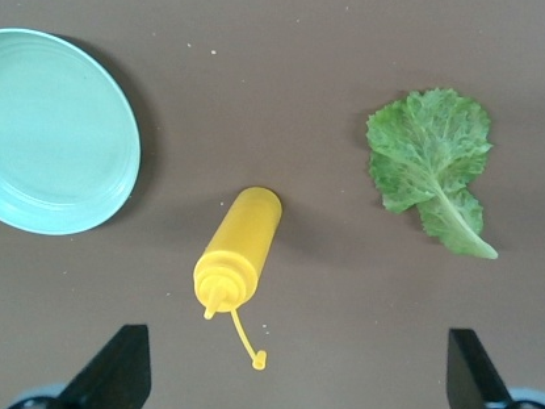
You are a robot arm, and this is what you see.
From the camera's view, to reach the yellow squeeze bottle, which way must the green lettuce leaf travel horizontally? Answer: Left.
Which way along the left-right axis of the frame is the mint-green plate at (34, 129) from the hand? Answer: Left.
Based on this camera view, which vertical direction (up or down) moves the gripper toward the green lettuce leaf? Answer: Up.
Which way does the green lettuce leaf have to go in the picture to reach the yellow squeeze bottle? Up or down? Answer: Down.
